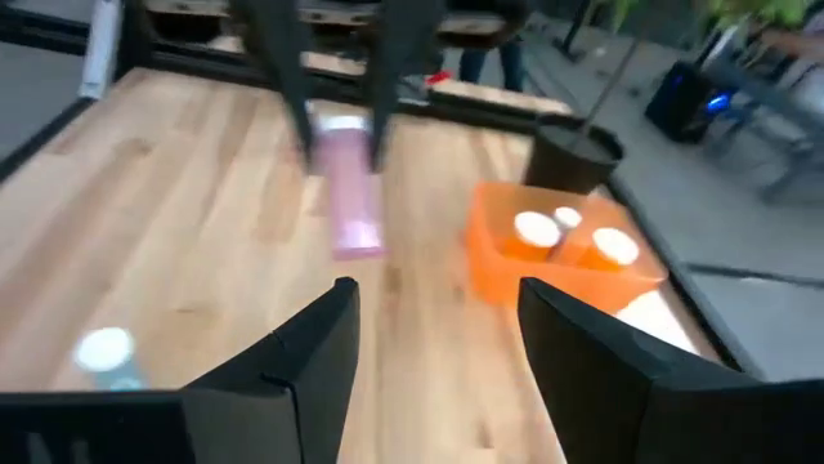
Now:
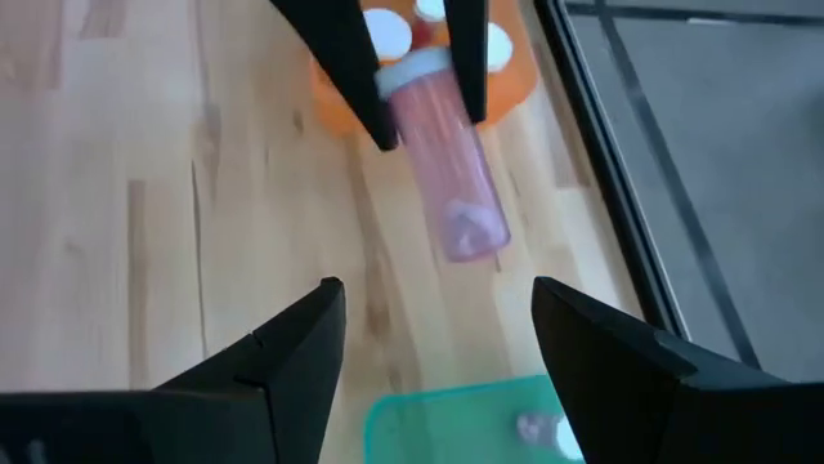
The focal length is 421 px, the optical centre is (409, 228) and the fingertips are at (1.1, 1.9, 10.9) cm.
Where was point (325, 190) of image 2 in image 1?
[481, 343]
